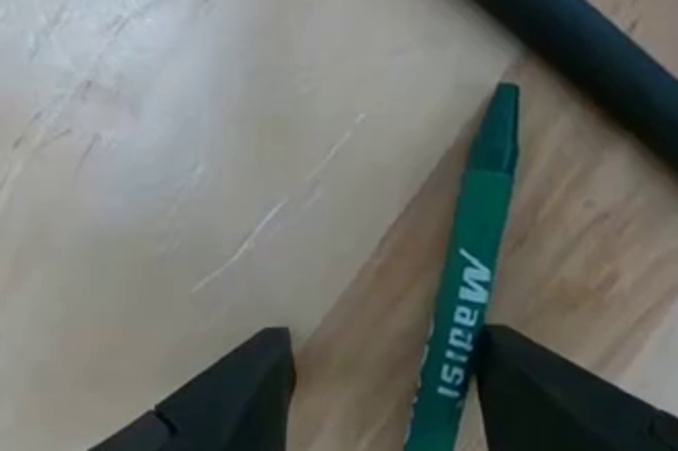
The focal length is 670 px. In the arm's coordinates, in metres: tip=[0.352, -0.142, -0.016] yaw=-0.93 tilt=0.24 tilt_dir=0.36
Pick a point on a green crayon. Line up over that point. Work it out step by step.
Green crayon: at (456, 351)
Spot straight below the gripper: (387, 360)
Error right in the image ≈ 0.007 m
Error up in the image ≈ 0.006 m
Image right, in the arm's axes = (cos(yaw), sin(yaw)) = (cos(-0.93), sin(-0.93)) = (0.598, -0.802)
Image up, in the arm's axes = (-sin(yaw), cos(yaw)) = (0.802, 0.598)
Move = error right × image right + error up × image up = 0.007 × (0.598, -0.802) + 0.006 × (0.802, 0.598) = (0.009, -0.002) m
Goal = tip + move = (0.352, -0.142) + (0.009, -0.002) = (0.361, -0.144) m
Distance to move = √(0.009² + (-0.002)²) = 0.009 m
Lined up to begin with (within 0.02 m)? 0.009 < 0.02, so yes
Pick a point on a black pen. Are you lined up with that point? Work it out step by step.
Black pen: at (652, 114)
Spot straight below the gripper: (387, 360)
Error right in the image ≈ 0.033 m
Error up in the image ≈ 0.038 m
Image right, in the arm's axes = (cos(yaw), sin(yaw)) = (cos(-0.93), sin(-0.93)) = (0.598, -0.802)
Image up, in the arm's axes = (-sin(yaw), cos(yaw)) = (0.802, 0.598)
Move = error right × image right + error up × image up = 0.033 × (0.598, -0.802) + 0.038 × (0.802, 0.598) = (0.050, -0.004) m
Goal = tip + move = (0.352, -0.142) + (0.050, -0.004) = (0.402, -0.146) m
Distance to move = √(0.050² + (-0.004)²) = 0.050 m
Lined up (within 0.02 m)? 0.050 ≥ 0.02, so no
